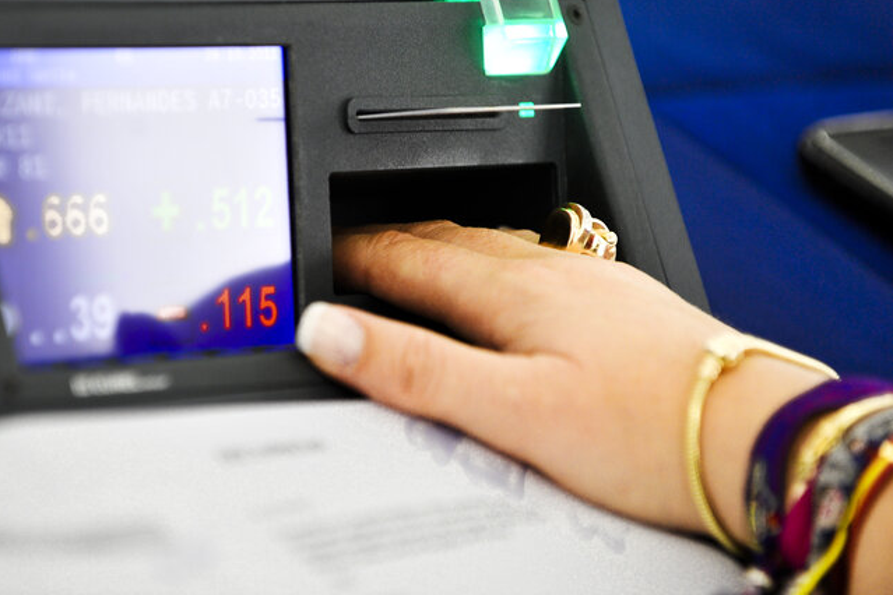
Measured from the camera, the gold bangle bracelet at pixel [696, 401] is 439 millimetres away.
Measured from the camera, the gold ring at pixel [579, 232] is 512 millimetres away.
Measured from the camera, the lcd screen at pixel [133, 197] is 476 millimetres away.
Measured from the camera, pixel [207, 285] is 482 millimetres away.
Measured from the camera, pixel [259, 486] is 415 millimetres away.
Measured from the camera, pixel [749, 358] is 454 millimetres away.
